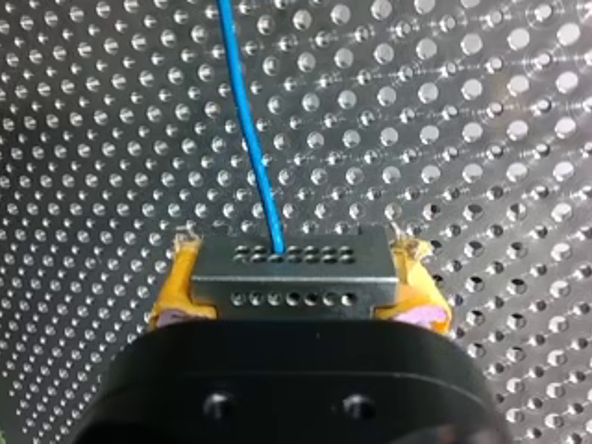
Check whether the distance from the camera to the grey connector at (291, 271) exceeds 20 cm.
no

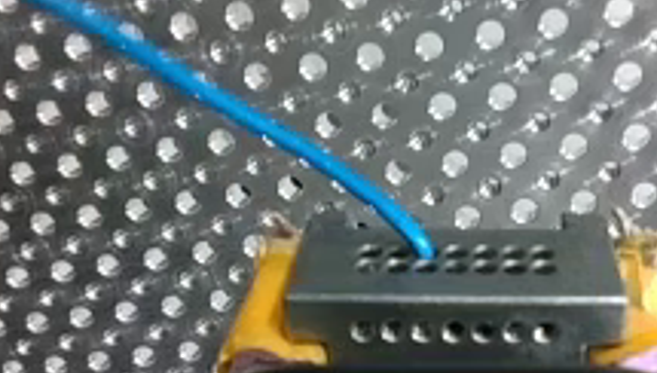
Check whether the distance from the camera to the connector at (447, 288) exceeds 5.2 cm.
yes

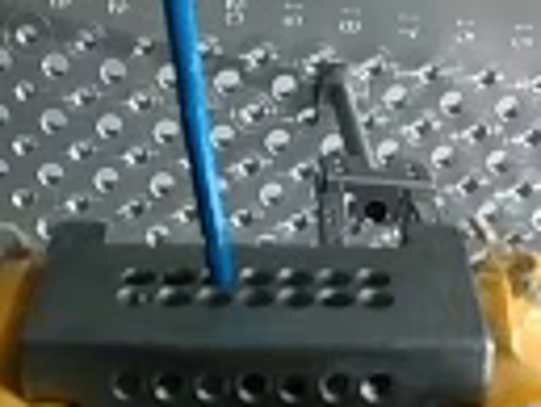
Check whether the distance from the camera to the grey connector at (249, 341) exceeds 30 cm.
no

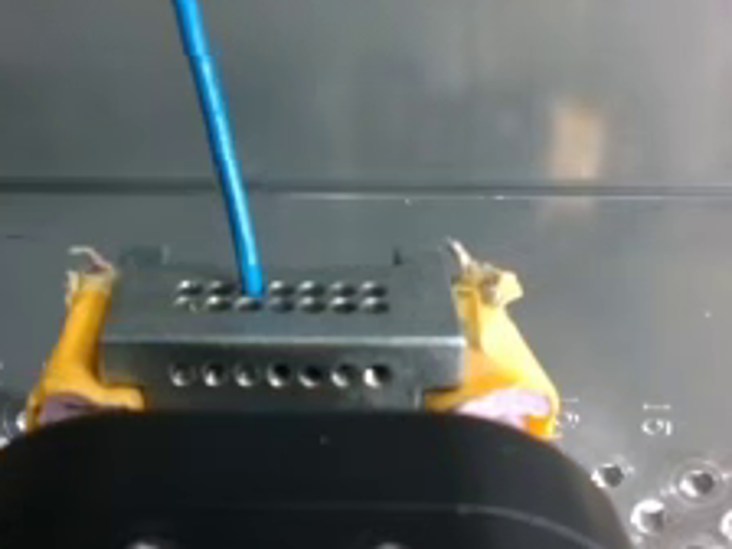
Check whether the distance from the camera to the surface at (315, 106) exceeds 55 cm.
no

